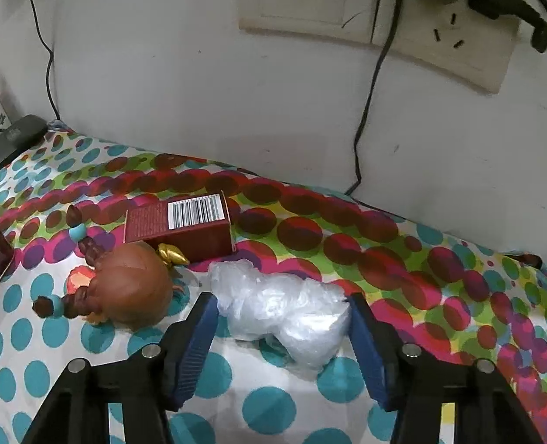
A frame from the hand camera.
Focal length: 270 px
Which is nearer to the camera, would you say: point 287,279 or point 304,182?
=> point 287,279
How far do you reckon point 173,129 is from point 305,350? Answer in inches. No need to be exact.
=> 8
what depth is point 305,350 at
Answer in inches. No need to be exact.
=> 4
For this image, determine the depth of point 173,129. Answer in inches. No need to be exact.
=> 9
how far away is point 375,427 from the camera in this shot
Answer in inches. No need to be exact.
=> 4
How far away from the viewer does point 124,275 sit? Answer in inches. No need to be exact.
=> 4
